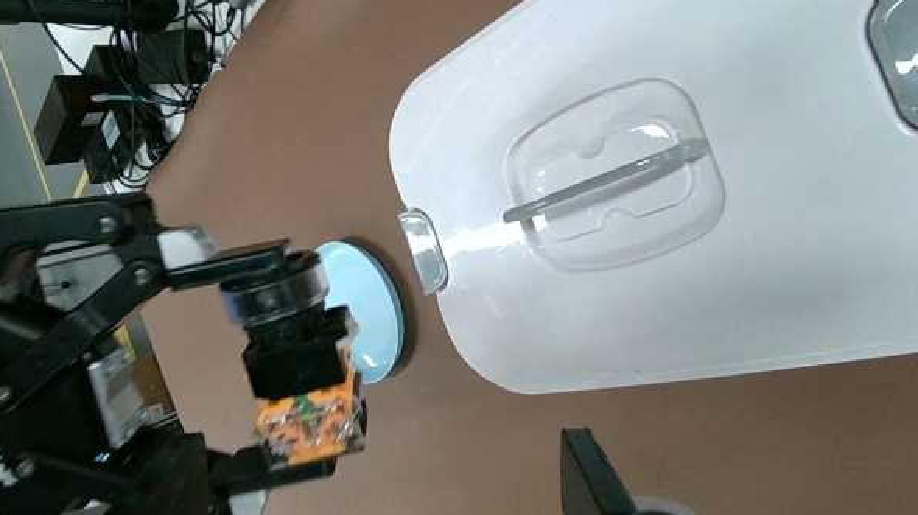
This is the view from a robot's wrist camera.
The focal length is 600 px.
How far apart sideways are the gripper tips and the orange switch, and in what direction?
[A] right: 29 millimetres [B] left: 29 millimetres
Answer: [B]
